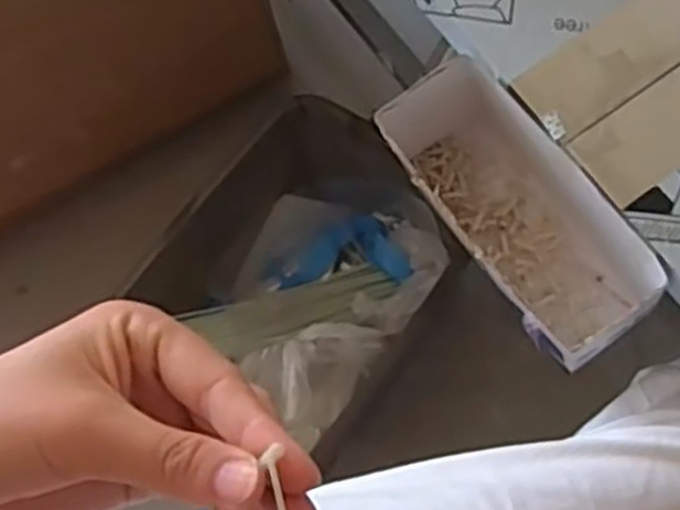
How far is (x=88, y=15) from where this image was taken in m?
0.836

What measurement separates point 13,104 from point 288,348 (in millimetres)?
358

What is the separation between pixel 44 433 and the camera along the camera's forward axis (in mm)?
246

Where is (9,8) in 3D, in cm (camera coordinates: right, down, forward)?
(-28.8, -21.8, 80.2)

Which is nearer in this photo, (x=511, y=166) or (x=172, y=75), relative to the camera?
(x=511, y=166)

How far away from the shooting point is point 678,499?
0.445 metres

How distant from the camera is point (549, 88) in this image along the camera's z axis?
21.62 inches

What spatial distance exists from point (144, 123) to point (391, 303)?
33.2 centimetres

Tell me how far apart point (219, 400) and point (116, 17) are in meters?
0.667

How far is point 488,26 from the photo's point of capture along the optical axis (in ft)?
1.895

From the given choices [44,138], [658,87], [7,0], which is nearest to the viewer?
[658,87]

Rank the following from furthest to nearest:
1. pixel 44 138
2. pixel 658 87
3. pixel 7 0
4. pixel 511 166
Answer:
pixel 44 138 → pixel 7 0 → pixel 511 166 → pixel 658 87

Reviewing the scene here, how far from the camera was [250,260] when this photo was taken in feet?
3.257

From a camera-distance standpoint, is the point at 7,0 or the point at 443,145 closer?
the point at 443,145

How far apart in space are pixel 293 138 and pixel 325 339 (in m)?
0.217

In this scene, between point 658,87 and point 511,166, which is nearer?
point 658,87

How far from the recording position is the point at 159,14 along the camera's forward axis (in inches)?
33.88

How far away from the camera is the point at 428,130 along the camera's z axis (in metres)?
0.660

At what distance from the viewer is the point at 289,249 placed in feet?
3.319

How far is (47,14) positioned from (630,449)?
2.132ft

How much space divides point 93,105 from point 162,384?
692 mm

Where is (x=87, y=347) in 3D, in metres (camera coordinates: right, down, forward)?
(-0.076, 0.029, 0.271)

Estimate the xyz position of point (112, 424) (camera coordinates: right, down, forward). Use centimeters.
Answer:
(-6.4, 4.9, 24.9)
